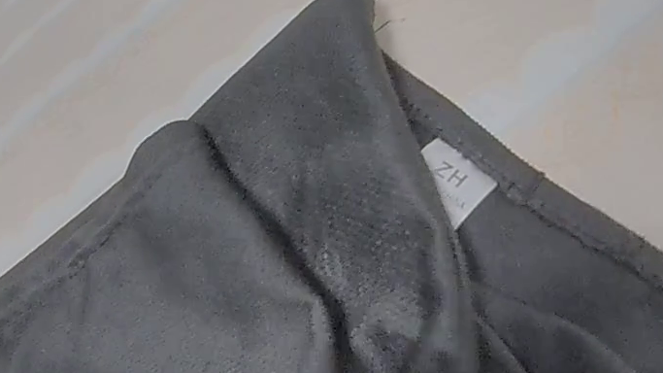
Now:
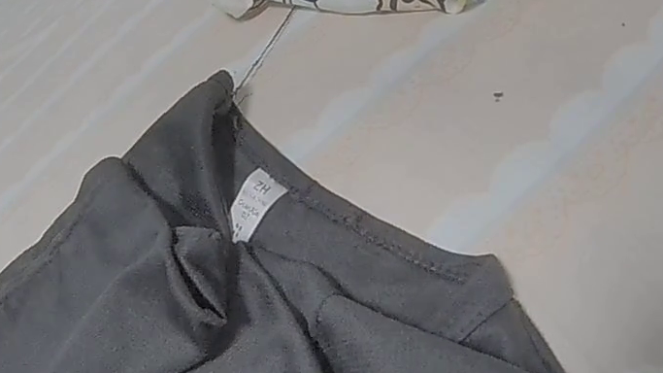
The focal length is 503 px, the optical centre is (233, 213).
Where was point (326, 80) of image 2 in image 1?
[519, 8]
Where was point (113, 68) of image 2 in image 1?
out of view
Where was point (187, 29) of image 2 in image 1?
out of view
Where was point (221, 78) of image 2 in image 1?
out of view
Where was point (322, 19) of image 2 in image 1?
out of view
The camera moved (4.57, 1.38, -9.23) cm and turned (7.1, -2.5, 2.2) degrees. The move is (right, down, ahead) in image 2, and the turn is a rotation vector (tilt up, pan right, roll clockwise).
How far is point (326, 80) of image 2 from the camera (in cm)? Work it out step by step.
Match in image 1: (519, 8)
Lens distortion: too large to triangulate
Depth by eye ≈ 22.6 cm
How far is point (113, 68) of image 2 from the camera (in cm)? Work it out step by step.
Match in image 1: out of view, so can't triangulate
Depth by eye ≈ 35.8 cm
